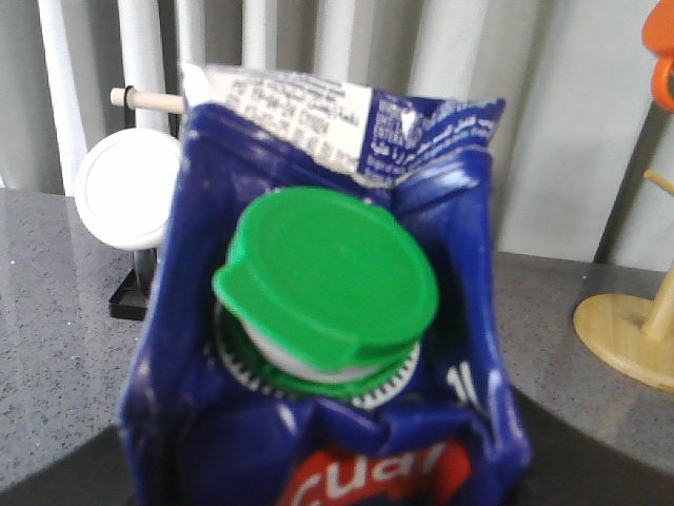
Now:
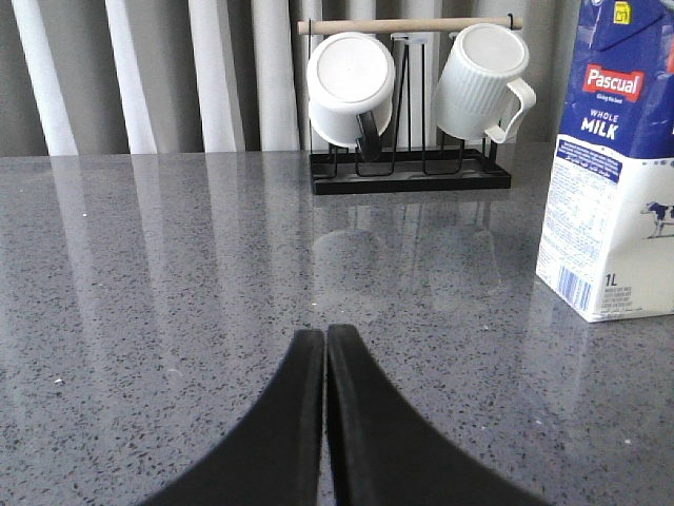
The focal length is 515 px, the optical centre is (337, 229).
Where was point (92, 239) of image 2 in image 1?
out of view
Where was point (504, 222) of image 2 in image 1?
hidden
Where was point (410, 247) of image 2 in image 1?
hidden
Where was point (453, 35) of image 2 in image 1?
hidden
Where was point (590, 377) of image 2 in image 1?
out of view
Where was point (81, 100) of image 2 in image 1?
out of view
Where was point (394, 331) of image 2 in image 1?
out of view
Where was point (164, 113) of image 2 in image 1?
[21, 145]
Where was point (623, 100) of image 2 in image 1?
out of view
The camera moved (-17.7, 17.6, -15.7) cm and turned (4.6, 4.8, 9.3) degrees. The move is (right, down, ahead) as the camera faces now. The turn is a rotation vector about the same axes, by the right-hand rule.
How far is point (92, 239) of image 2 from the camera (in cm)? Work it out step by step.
Match in image 1: out of view, so can't triangulate
Depth ≈ 46.5 cm
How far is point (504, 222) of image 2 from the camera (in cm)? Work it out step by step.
Match in image 1: hidden, so can't triangulate
Depth ≈ 48.4 cm
